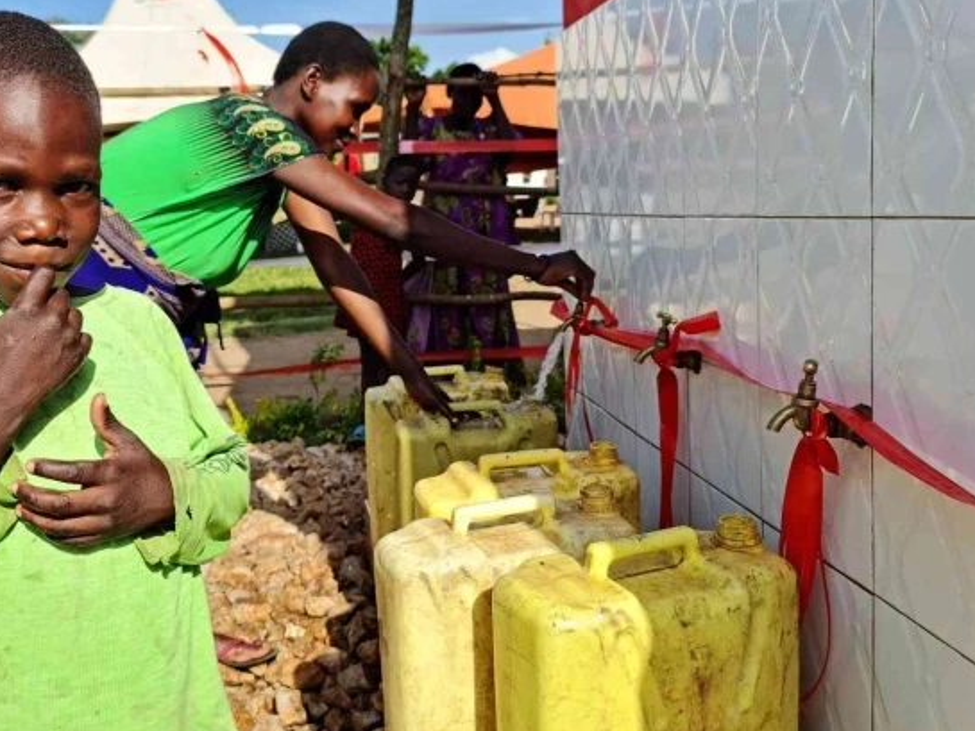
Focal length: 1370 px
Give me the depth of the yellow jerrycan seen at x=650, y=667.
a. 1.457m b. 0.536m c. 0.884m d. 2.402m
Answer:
a
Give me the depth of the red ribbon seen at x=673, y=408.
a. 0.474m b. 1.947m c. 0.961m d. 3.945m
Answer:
b
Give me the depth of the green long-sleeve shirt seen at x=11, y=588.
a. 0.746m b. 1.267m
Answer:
b
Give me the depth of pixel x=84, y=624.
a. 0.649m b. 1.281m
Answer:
b
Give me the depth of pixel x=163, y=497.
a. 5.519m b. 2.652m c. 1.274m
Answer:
c
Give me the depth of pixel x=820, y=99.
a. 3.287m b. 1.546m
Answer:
b
